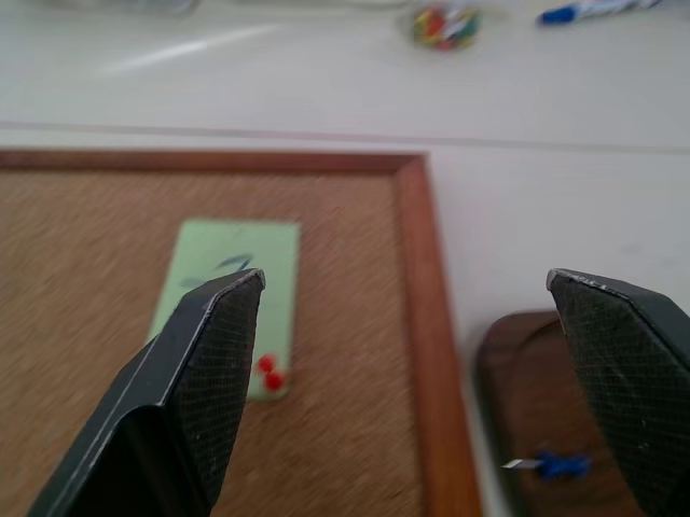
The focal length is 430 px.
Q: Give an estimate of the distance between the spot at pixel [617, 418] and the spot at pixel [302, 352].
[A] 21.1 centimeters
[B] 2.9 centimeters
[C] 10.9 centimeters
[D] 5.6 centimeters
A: C
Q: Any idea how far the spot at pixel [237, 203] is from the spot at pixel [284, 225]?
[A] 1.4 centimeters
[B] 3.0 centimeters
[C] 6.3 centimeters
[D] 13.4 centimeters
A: B
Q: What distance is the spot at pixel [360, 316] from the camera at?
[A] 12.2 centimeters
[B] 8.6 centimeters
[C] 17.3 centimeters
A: C
